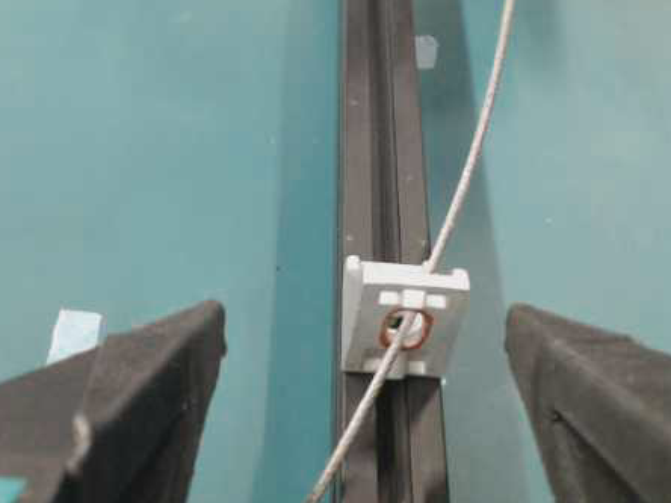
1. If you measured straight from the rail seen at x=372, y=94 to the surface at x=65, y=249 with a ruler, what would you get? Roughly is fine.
About 9 centimeters.
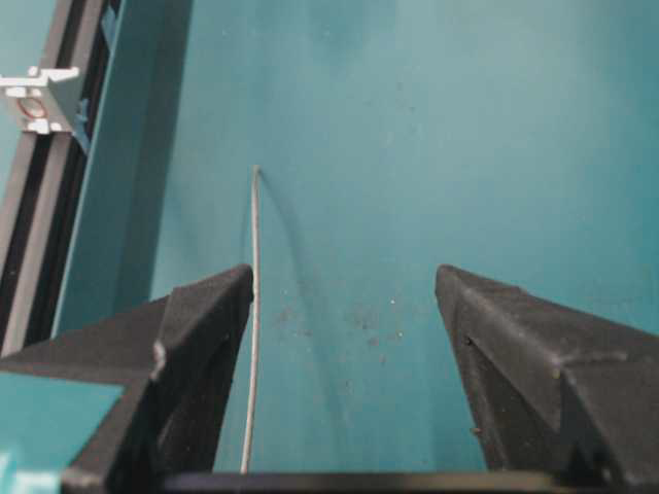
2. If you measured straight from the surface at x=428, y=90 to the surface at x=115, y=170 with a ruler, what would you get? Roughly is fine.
About 15 centimeters.
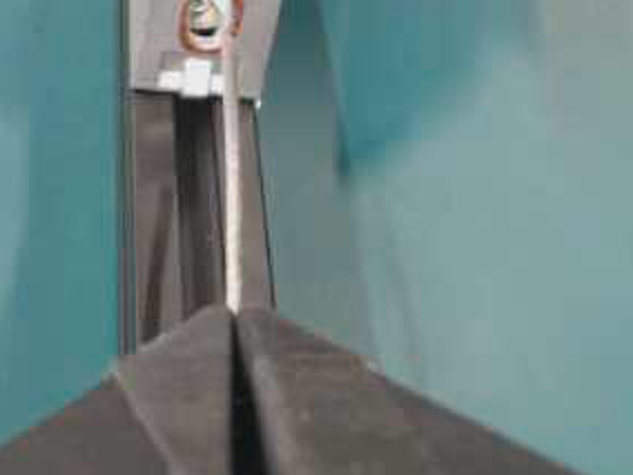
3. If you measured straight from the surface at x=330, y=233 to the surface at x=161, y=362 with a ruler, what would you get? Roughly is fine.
About 14 centimeters.
